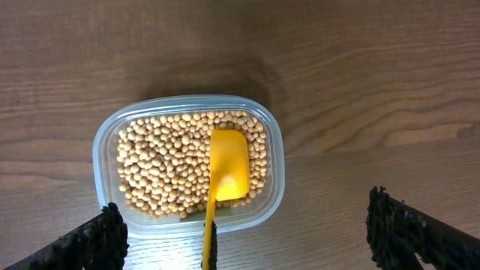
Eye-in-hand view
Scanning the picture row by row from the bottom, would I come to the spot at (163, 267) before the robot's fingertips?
yes
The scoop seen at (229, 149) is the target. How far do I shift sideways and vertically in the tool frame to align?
left by 0.3in, then down by 1.2in
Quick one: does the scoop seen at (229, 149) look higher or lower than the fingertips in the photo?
higher
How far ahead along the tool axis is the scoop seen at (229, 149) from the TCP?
~4.5in
